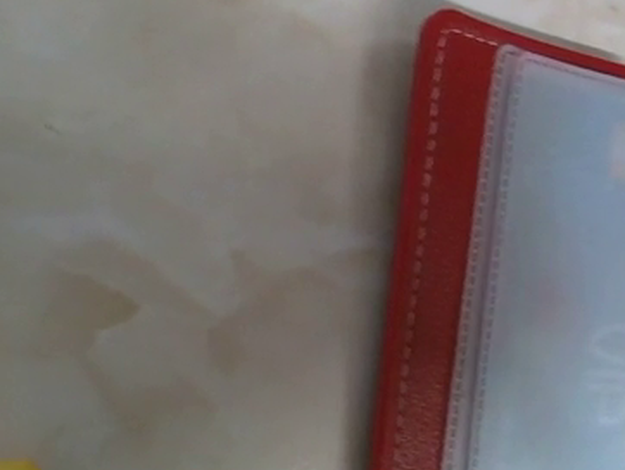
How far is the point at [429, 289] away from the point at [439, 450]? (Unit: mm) Roughly 28 mm in a straight line.
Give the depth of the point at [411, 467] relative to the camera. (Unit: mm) I'd say 115 mm.
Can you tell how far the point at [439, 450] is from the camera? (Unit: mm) About 117 mm from the camera.
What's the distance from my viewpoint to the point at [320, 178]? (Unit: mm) The point at [320, 178] sits about 116 mm away.
